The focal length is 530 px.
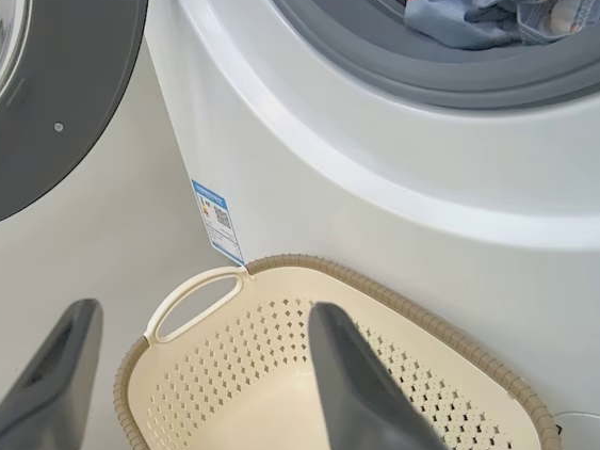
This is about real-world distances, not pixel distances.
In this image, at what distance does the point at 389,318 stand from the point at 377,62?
194 mm

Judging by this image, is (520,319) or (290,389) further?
(290,389)

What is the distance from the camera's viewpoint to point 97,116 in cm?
41.1

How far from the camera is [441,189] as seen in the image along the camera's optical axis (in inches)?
13.98

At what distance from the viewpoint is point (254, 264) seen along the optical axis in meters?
0.458

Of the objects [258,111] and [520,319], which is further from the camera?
[258,111]

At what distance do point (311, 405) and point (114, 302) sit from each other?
277mm

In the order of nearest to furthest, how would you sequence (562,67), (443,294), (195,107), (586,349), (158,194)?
(562,67), (586,349), (443,294), (195,107), (158,194)

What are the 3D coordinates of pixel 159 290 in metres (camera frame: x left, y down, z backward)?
(0.175, 0.083, -0.632)

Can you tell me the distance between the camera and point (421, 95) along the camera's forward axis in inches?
12.89

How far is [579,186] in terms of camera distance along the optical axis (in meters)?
0.294

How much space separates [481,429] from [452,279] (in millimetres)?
109

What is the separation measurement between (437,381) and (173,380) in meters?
0.210

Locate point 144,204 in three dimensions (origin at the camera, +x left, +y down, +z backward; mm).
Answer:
(239, -32, -777)

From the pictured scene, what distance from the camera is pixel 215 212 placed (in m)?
0.585

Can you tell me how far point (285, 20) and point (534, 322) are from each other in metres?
0.250

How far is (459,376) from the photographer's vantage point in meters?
0.393

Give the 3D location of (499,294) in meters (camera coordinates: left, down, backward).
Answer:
(-0.120, 0.043, -0.351)

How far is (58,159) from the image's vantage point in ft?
1.349

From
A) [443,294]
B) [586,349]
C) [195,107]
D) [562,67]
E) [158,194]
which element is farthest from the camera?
[158,194]

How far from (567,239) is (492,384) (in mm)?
117

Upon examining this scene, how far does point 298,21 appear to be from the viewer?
1.176ft

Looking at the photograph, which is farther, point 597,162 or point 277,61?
point 277,61
